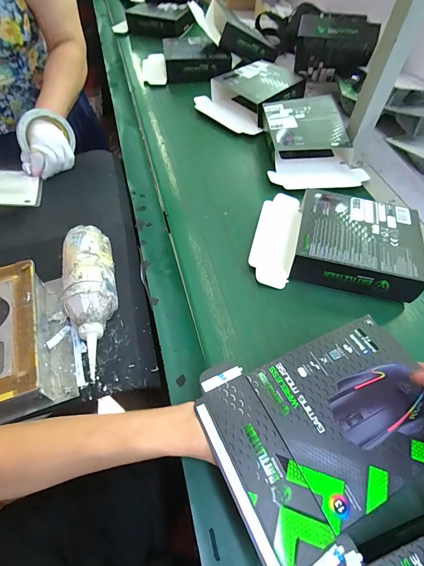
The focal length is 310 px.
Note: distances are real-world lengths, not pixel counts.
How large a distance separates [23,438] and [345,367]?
0.34m

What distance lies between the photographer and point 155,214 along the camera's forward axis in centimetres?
56.9

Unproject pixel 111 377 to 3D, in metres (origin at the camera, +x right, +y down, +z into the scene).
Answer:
(-0.134, 0.126, 0.414)

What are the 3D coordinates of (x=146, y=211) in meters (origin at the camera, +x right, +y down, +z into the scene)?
(-0.120, -0.130, 0.568)

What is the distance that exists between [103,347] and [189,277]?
0.16 m

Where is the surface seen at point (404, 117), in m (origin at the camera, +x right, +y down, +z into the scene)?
(0.404, -0.346, 0.648)

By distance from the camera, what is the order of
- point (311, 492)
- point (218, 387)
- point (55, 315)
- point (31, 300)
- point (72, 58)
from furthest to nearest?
point (72, 58) → point (55, 315) → point (31, 300) → point (218, 387) → point (311, 492)

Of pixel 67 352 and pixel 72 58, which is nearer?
pixel 67 352

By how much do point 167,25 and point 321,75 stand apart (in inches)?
21.74

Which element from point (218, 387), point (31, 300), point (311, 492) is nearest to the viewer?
point (311, 492)

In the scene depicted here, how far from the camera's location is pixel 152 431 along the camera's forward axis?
0.31 m

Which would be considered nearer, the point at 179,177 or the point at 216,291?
the point at 216,291

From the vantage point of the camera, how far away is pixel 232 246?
1.713 feet

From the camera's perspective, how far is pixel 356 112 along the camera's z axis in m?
0.59

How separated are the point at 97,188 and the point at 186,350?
406 mm

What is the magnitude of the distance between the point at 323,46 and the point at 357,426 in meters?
0.82

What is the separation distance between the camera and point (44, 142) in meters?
0.60

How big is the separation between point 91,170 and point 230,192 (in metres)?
0.30

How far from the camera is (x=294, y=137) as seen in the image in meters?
0.61

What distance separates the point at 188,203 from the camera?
1.943ft

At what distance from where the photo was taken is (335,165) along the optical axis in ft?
2.15

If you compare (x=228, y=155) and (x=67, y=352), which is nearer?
(x=67, y=352)

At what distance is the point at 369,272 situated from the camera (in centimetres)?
43.7
